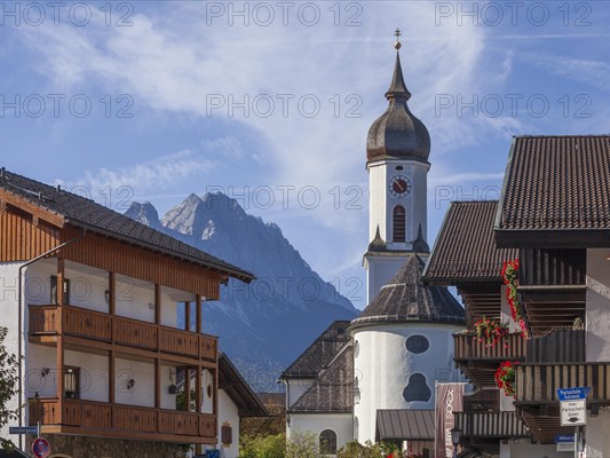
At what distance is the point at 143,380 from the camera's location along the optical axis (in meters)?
48.0

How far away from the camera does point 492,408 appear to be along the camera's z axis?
48.4 meters

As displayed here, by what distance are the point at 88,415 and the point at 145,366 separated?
6079 millimetres

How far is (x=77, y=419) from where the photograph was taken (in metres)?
41.4

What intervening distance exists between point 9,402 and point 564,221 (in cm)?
1641

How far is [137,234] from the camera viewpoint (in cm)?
4639

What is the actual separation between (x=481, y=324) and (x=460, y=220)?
16.2ft

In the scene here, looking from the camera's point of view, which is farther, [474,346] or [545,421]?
[474,346]

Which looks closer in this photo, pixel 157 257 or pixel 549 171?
pixel 549 171

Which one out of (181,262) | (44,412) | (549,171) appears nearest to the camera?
(549,171)

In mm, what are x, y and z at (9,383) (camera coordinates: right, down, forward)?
(-5910, 3081, 31769)

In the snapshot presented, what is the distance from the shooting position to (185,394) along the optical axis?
50064mm

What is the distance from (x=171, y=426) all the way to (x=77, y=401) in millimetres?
6709

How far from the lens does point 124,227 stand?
46.1m

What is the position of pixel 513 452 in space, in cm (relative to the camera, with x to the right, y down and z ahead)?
(598, 642, 4545)

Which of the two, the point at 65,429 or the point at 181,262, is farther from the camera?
the point at 181,262

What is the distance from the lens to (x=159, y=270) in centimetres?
4769

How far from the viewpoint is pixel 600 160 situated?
34011 mm

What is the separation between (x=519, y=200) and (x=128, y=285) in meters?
18.4

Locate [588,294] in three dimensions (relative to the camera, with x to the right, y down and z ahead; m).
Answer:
(5.46, 1.27, 30.44)

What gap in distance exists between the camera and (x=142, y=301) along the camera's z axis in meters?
48.5

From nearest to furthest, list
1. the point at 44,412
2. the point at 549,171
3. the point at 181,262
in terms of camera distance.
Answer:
the point at 549,171, the point at 44,412, the point at 181,262

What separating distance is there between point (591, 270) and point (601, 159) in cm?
424
